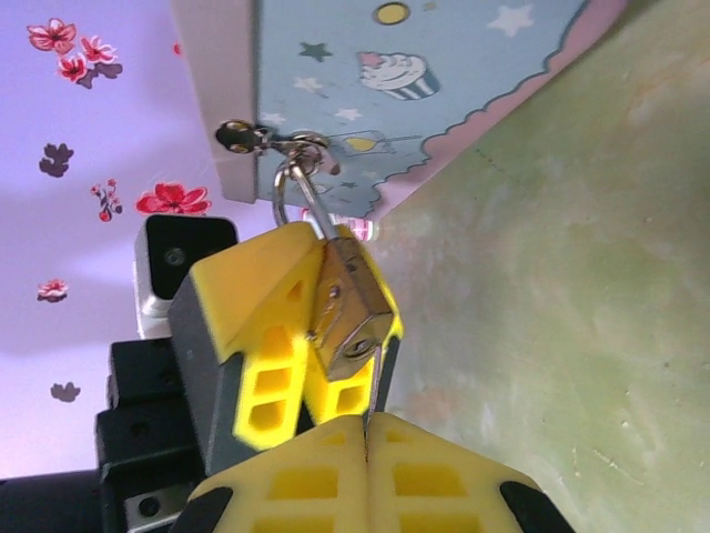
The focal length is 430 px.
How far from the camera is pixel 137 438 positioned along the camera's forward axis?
0.442 feet

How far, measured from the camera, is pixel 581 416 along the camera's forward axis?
13.0cm

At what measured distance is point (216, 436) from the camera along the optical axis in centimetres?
11.1

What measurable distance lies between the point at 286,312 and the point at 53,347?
0.745m

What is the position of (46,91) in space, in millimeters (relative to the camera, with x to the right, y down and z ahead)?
(-503, -283, 689)

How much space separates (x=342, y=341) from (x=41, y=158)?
79.4cm

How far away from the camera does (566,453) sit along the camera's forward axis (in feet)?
0.453

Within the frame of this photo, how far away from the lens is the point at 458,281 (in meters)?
0.204

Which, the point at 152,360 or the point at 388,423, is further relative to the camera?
the point at 152,360

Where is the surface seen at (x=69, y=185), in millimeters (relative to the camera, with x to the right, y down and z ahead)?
(-468, -132, 693)

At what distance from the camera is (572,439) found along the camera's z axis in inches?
5.30

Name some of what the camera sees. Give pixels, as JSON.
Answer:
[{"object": "key", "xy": [375, 389]}]

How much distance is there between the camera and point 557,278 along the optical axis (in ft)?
0.446

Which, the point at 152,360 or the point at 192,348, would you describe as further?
the point at 152,360

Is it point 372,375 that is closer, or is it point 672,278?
point 672,278

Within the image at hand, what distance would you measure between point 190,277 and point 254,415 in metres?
0.043

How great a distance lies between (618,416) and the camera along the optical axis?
0.381 ft

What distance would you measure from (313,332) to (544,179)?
3.45 inches
